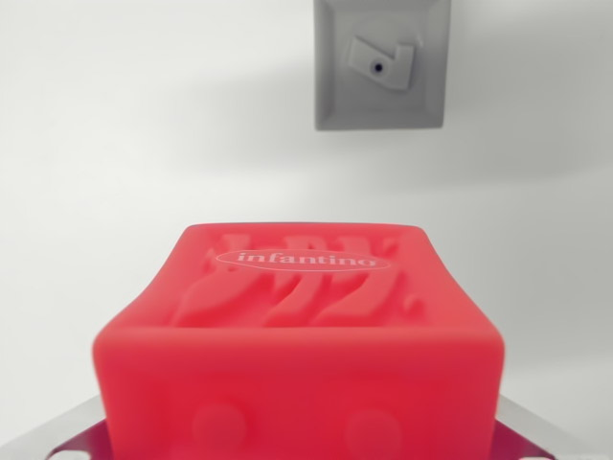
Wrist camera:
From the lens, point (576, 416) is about 30.8 cm away.
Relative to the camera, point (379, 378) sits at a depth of 7.0 cm.
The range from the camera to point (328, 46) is 20.2 cm.
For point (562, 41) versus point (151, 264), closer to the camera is point (562, 41).
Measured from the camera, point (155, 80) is 25.3 cm away.
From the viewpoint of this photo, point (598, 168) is 26.3 cm away.
